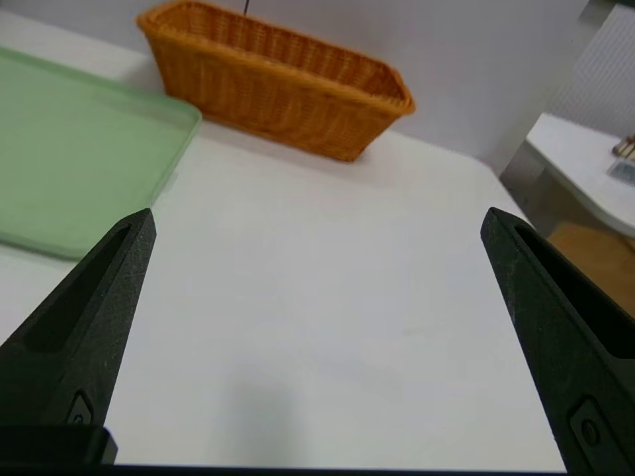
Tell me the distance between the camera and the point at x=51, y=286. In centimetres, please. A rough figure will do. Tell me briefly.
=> Somewhere near 23 centimeters.
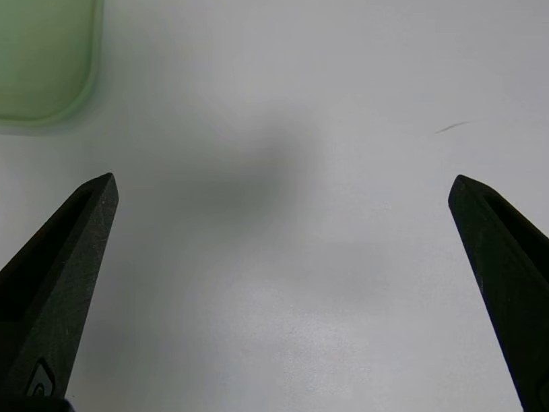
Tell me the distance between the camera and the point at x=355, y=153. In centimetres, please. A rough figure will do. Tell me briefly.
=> Somewhere near 25 centimeters.
